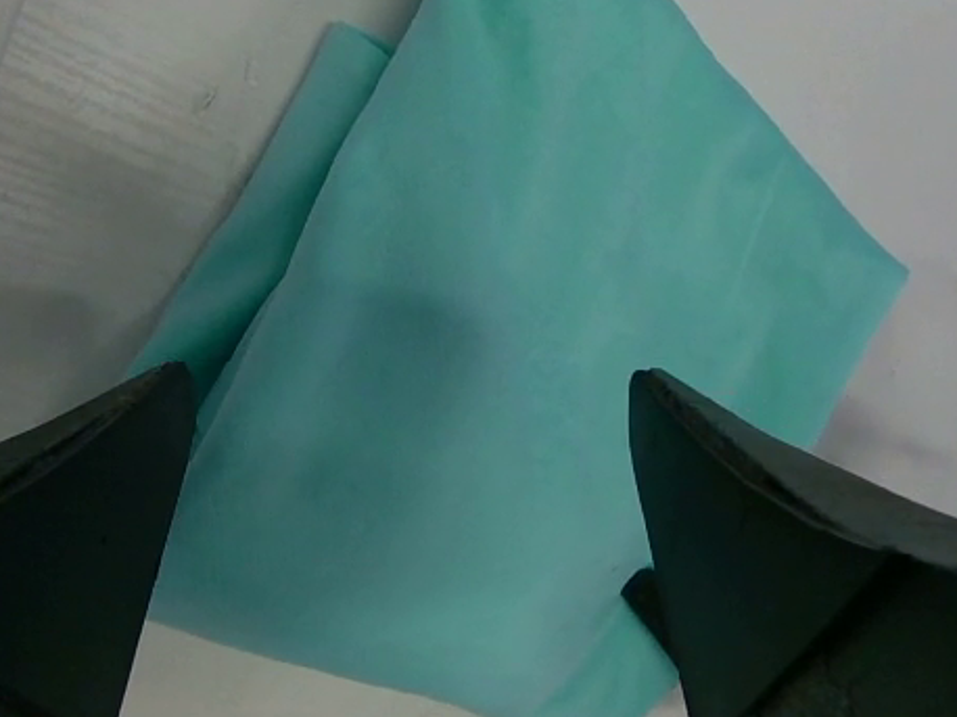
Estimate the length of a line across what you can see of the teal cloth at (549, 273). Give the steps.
Actual size ≈ 21.6 cm
Edge pixels: (321, 667), (692, 29)
Apparent size = √((692 − 321)² + (667 − 29)²) = 738 px
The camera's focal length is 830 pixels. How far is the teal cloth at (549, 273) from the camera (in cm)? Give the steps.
Distance from the camera = focal length × actual size ÷ apparent size = 830 × 21.6 ÷ 738 = 24.3 cm
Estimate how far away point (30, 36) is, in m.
0.174
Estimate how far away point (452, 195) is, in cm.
20.9
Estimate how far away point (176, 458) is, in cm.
14.0
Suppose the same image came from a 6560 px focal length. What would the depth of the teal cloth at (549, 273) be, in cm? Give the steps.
Distance from the camera = focal length × actual size ÷ apparent size = 6560 × 21.6 ÷ 738 = 192.0 cm
